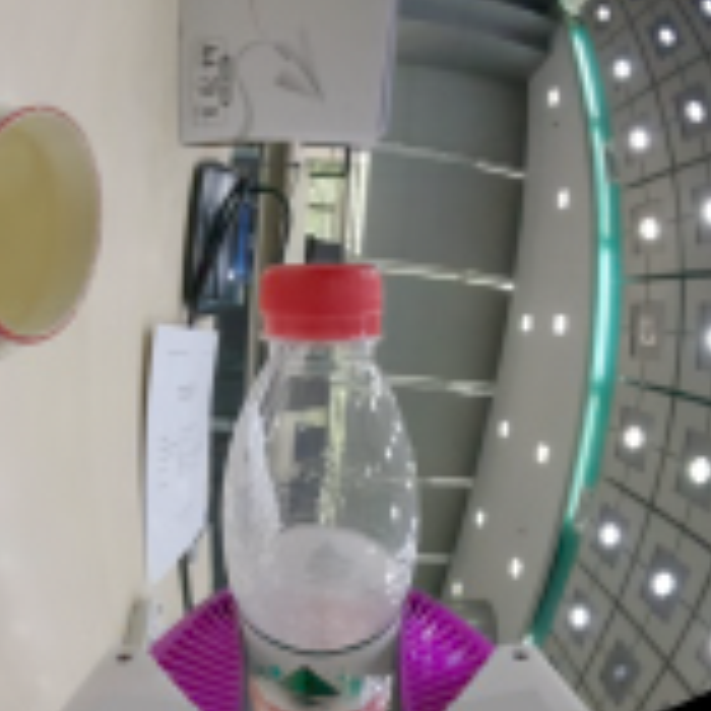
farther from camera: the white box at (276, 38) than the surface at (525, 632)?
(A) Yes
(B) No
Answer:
(B)
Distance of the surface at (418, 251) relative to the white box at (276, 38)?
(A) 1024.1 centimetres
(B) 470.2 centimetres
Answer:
(B)
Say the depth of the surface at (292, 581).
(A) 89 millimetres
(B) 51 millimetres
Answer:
(A)
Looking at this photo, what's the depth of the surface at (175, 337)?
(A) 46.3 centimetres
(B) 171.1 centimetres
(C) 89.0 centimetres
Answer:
(A)
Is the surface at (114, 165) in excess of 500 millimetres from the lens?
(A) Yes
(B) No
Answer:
(B)
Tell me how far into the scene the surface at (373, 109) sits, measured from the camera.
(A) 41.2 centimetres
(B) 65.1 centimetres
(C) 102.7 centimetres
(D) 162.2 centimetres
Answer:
(A)
